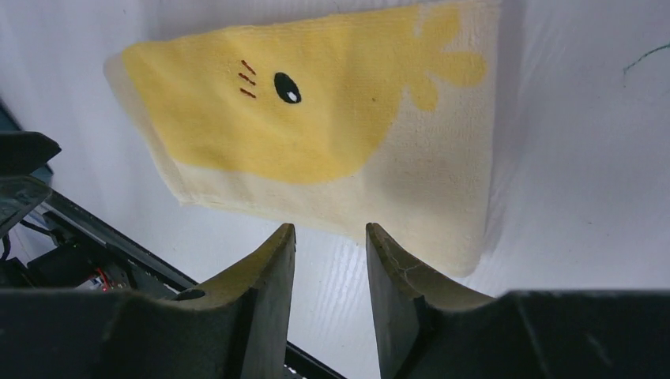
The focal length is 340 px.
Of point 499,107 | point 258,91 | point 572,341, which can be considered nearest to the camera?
point 572,341

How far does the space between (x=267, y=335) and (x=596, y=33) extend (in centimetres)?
15.1

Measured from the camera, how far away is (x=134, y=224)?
394 millimetres

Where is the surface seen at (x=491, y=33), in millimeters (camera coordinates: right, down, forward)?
(62, -62, 133)

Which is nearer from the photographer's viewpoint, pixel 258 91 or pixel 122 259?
pixel 258 91

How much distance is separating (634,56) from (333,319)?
9.75 inches

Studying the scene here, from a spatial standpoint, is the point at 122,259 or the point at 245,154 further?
the point at 122,259

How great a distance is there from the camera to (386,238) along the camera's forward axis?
12.0cm

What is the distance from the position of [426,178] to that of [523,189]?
1.77 inches

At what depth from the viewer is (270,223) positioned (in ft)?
0.870

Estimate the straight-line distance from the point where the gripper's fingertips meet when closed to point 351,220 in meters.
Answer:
0.056

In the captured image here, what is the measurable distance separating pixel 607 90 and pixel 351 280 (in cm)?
18.3

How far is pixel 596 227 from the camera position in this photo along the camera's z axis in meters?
0.152

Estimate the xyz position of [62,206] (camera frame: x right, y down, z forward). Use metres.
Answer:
(-0.383, 0.022, 0.479)

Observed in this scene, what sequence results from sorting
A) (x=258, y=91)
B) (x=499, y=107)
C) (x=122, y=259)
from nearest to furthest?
1. (x=499, y=107)
2. (x=258, y=91)
3. (x=122, y=259)

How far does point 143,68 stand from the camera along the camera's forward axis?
0.216 meters

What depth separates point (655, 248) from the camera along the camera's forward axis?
0.474 ft

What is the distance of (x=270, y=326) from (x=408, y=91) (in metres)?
0.113

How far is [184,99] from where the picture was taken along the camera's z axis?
0.215 meters

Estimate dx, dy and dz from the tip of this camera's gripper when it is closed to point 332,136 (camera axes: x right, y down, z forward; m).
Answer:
(0.001, -0.045, 0.026)

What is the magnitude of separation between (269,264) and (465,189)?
11.6 cm

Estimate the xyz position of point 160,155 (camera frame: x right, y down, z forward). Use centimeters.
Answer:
(-13.0, -2.6, 25.6)

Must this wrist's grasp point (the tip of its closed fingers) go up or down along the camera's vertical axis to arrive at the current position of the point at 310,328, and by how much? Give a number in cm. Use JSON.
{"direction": "down", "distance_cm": 10.6}

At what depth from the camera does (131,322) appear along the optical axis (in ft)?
0.113

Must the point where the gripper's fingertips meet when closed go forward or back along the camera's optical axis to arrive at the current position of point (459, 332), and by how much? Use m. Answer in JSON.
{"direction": "back", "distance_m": 0.103}

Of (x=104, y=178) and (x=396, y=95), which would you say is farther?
(x=104, y=178)

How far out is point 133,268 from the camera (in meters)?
0.449
